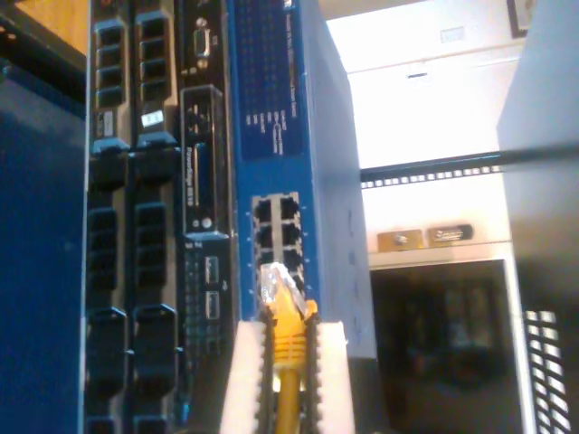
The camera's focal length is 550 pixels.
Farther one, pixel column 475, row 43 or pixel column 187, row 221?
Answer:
Pixel column 475, row 43.
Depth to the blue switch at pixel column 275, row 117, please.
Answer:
30.0 cm.
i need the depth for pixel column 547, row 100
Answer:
56.3 cm.
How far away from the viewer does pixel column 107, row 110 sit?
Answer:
31.4 cm.
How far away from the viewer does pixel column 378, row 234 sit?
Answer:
250.0 cm.
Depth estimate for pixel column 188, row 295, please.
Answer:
28.3 cm.
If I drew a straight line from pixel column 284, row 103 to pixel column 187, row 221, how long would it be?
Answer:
8.3 cm.
